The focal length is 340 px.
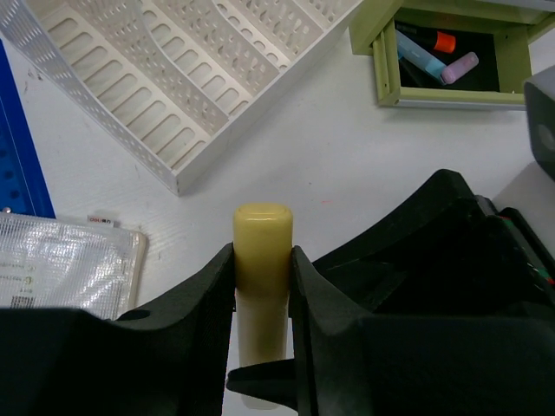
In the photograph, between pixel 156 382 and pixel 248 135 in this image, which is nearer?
pixel 156 382

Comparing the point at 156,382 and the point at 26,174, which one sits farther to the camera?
the point at 26,174

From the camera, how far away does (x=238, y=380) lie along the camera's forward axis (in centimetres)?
14.0

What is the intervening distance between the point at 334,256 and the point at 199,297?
0.088 meters

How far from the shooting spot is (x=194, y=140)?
41.1cm

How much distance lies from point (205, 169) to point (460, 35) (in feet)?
1.483

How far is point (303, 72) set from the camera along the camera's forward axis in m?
0.453

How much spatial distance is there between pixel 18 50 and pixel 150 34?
169mm

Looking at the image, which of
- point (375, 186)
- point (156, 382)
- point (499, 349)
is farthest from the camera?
point (375, 186)

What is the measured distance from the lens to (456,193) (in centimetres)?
13.1

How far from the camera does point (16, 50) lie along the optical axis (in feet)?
1.235

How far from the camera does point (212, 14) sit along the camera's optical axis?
1.207 ft

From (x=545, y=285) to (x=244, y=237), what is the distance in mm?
101

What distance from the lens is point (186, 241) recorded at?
0.393m

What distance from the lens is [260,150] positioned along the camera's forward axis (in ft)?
1.430

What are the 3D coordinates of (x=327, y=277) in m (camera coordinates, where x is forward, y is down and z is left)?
(0.159, 0.032, -0.024)

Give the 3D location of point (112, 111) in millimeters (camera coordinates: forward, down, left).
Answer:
(394, -116, 192)
